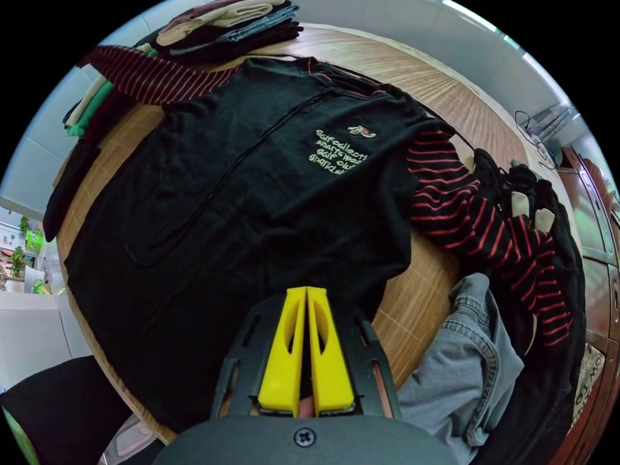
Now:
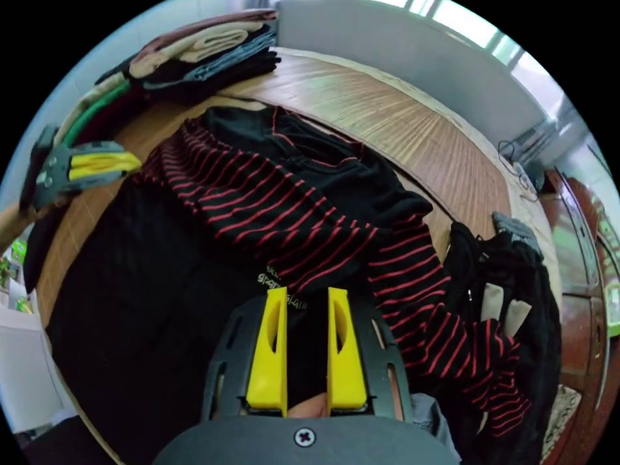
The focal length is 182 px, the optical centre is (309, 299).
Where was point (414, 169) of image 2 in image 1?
[435, 109]
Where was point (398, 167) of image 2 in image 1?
[422, 104]
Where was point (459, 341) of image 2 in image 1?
[499, 227]
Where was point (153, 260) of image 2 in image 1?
[201, 153]
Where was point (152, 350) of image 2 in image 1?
[189, 225]
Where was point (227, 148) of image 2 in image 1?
[268, 84]
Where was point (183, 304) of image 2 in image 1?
[231, 178]
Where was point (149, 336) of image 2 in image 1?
[188, 212]
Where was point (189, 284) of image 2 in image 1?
[239, 163]
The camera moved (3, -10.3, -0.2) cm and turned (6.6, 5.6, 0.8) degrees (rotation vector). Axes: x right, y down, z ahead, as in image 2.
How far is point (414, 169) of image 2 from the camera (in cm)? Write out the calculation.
Match in image 1: (435, 109)
Lens distortion: too large to triangulate
Estimated depth ≈ 20.9 cm
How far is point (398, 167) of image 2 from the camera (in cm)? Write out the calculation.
Match in image 1: (422, 104)
Lens distortion: too large to triangulate
Estimated depth ≈ 20.5 cm
